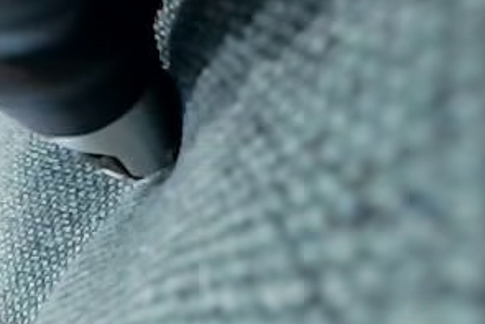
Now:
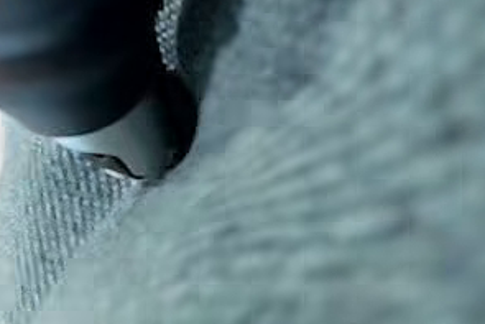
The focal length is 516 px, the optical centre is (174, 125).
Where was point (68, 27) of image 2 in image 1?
on the gripper
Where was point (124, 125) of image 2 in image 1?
on the gripper
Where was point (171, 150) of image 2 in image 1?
on the gripper
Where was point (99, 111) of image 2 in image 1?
on the gripper
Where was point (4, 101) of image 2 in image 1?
on the gripper
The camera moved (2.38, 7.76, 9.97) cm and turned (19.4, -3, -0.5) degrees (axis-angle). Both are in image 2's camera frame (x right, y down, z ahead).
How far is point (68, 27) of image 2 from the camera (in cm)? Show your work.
Same point in image 1: it moves with the camera, so can't triangulate
Depth ~ 6.5 cm
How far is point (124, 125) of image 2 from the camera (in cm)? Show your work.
Same point in image 1: it moves with the camera, so can't triangulate
Depth ~ 8.4 cm
